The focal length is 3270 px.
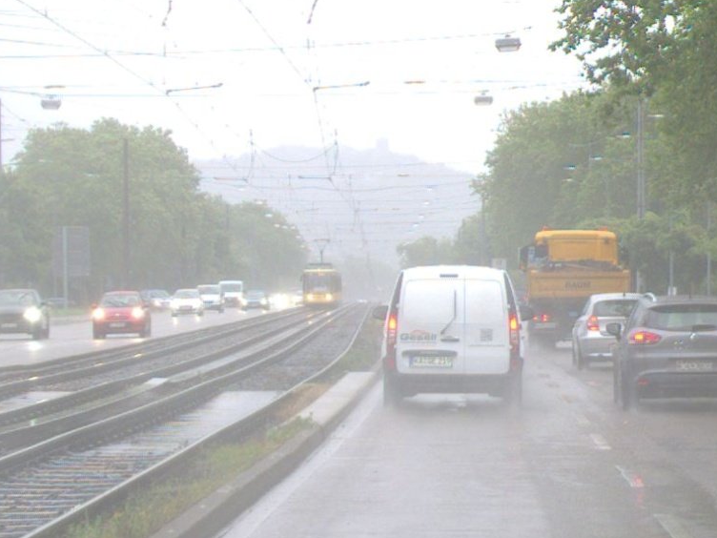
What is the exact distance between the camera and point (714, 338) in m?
39.3

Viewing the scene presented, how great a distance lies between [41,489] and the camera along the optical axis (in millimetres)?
26679

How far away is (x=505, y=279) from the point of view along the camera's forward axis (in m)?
39.7

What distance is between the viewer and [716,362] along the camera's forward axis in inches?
1540

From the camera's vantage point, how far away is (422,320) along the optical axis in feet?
130

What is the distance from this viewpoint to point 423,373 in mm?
39670

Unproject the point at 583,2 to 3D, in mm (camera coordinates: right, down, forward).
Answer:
(4420, -5182, 63923)

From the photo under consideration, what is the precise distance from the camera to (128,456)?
31.2 meters

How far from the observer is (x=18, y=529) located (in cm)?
2242

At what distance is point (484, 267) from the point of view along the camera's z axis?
3974 centimetres
